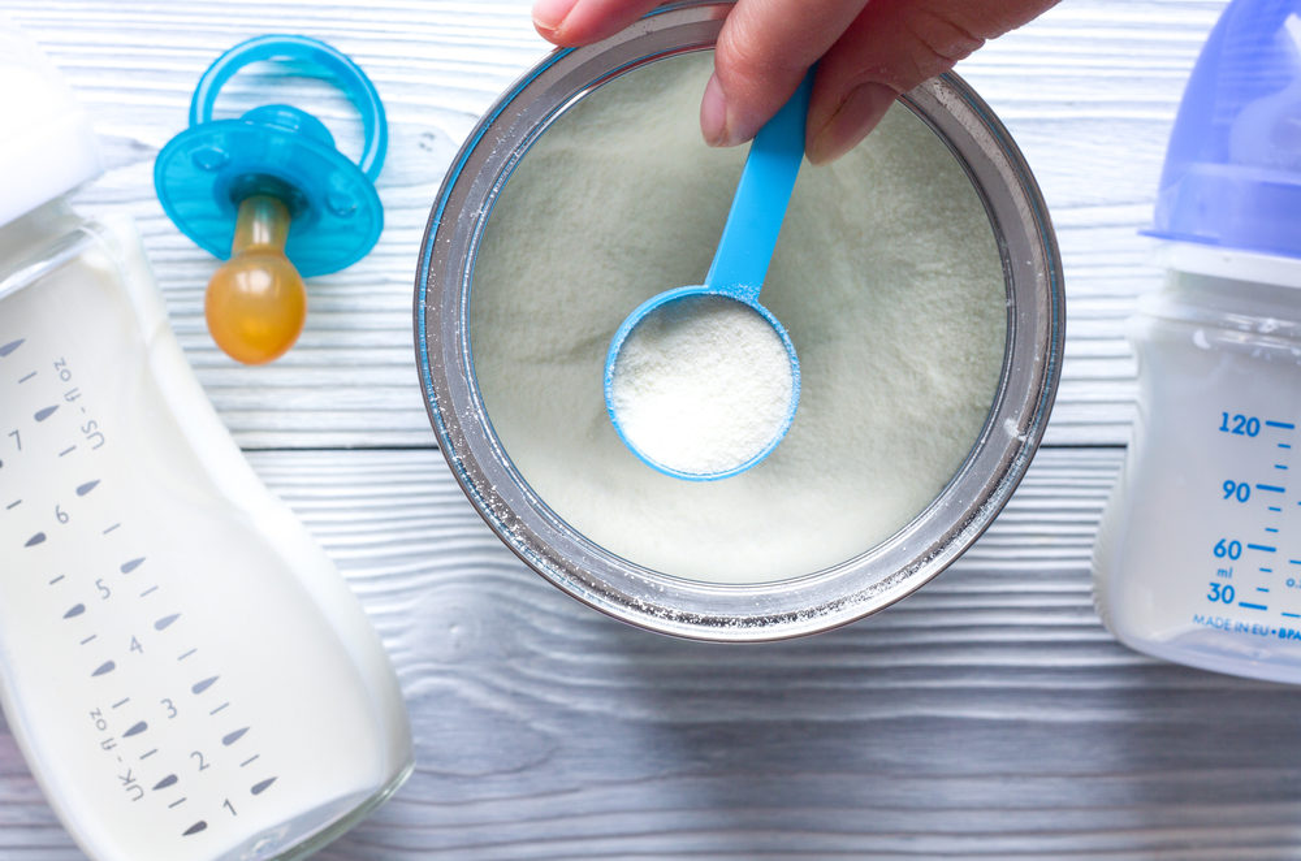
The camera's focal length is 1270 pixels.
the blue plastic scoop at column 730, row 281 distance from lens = 0.213 m
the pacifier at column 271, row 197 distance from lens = 0.245 m
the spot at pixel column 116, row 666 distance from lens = 0.238 m
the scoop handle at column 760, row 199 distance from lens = 0.210 m
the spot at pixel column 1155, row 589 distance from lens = 0.246 m
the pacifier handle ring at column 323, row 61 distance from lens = 0.257 m
